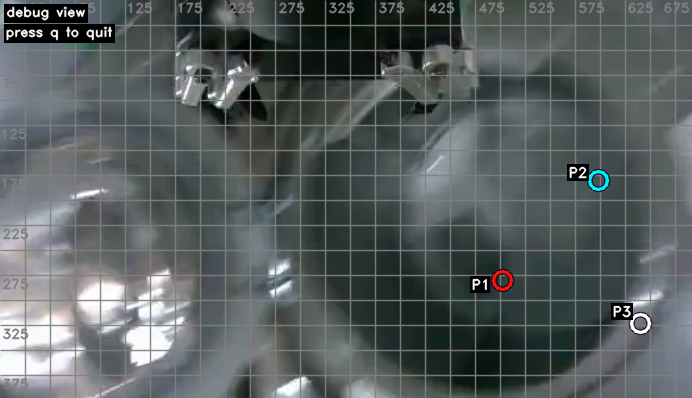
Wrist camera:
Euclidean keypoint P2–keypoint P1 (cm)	13.4
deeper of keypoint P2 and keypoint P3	keypoint P2
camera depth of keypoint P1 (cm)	37.6
